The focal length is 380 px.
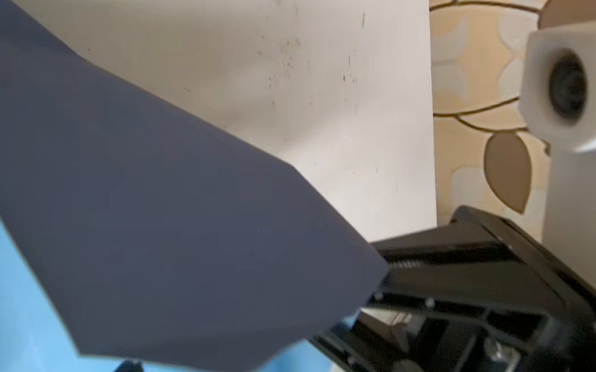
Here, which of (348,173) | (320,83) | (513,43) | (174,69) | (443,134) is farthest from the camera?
(443,134)

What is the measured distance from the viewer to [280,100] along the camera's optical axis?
26.4 cm

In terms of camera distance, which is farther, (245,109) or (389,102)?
(389,102)

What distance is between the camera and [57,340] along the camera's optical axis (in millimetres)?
161

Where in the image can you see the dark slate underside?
(112, 213)

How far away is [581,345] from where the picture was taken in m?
0.120

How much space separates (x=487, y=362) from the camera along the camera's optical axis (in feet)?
0.426

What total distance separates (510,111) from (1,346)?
56.7 centimetres

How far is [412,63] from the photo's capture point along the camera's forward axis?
439 millimetres

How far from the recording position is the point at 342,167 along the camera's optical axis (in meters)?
0.340

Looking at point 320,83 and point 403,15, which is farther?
point 403,15

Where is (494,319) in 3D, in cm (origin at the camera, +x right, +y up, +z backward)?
(6.1, -3.9, -12.5)

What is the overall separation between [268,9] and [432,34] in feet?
1.222

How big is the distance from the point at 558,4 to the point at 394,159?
10.32 inches

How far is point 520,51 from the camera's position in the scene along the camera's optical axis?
490mm

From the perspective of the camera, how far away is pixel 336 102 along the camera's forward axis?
322 mm

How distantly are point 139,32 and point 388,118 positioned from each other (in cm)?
28.4

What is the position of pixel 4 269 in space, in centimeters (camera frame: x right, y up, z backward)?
(-11.6, -3.1, -14.2)
